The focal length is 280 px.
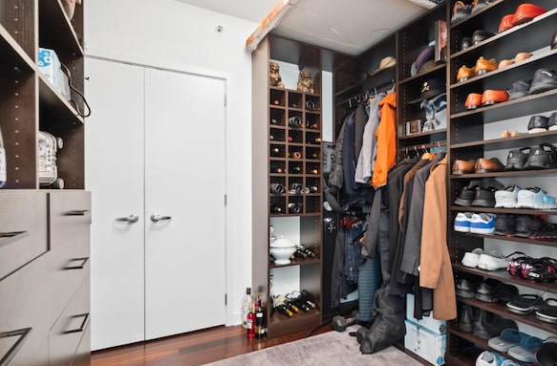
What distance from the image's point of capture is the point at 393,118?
7.40ft

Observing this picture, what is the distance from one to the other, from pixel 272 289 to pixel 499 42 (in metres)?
2.57

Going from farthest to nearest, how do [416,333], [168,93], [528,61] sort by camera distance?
[168,93]
[416,333]
[528,61]

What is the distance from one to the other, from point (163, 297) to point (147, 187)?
3.03 feet

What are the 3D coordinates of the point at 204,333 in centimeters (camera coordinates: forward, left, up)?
(239, 63, -130)

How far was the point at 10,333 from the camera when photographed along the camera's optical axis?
57 centimetres

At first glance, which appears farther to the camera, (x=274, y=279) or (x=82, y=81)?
(x=274, y=279)

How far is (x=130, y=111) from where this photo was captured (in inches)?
88.0

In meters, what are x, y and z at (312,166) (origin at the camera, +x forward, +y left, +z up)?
(2.70, -0.34, 0.16)

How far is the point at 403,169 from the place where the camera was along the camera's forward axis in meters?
2.07

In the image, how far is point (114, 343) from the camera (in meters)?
2.15

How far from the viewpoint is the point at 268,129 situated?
2.38 m

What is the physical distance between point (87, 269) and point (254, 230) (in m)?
1.39

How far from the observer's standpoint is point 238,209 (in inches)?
104

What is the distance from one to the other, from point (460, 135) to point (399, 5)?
1.01 metres

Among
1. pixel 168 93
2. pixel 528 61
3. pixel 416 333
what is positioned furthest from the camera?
pixel 168 93

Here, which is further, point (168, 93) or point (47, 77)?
point (168, 93)

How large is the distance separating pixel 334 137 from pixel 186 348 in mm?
2345

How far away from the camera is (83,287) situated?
52.7 inches

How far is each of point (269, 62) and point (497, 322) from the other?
8.23ft

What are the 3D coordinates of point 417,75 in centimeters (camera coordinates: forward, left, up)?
(209, -104, 80)

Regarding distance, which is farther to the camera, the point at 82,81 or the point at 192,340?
the point at 192,340

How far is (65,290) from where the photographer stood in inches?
39.4
